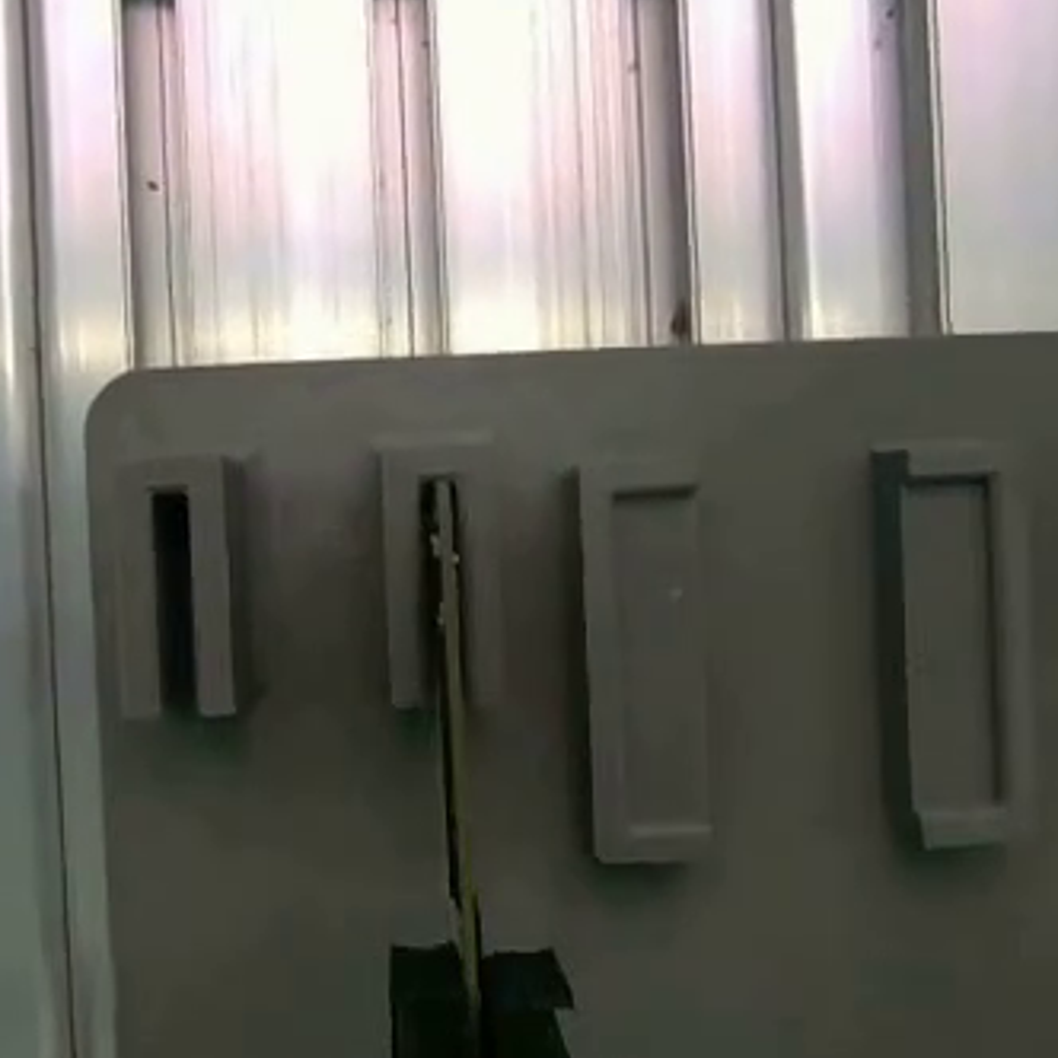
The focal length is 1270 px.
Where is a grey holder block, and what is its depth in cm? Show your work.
Position in the image: (951, 524)
Edge pixels: (946, 443), (961, 844)
Apparent span = √((961 - 946)² + (844 - 443)²) = 401 px
Actual span ≈ 5.8 cm
Distance = focal length · actual span / apparent span = 1270 · 5.8 / 401 = 18.4 cm
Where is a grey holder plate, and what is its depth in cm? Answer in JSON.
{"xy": [858, 801], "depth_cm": 19.3}
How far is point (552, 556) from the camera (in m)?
0.190
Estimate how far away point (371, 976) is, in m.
0.192
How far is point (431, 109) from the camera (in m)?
0.202
